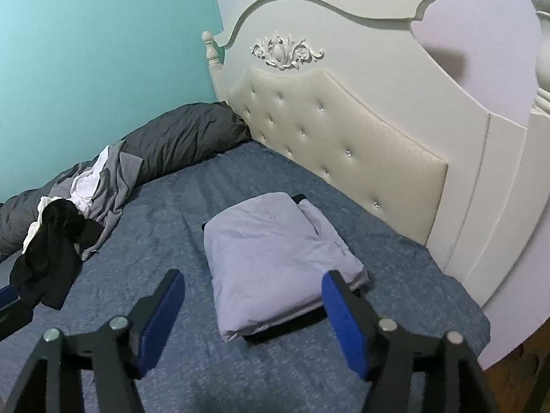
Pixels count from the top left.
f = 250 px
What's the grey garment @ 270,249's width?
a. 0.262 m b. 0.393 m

a

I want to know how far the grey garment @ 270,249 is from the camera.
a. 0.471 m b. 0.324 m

a

